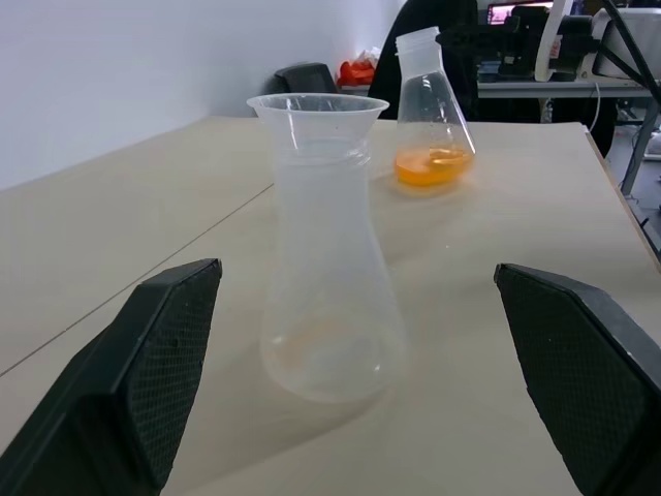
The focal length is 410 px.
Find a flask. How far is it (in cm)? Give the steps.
Position in the image: (431, 128)
Endpoints: (434, 27), (434, 184)
Size in the image = 184 - 27 = 157 px
Actual size ~ 15.7 cm
Depth = focal length * actual size / size in the image = 410 * 15.7 / 157 = 41.0 cm
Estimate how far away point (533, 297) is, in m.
0.084
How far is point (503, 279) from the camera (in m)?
0.099
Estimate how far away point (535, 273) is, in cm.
8.8
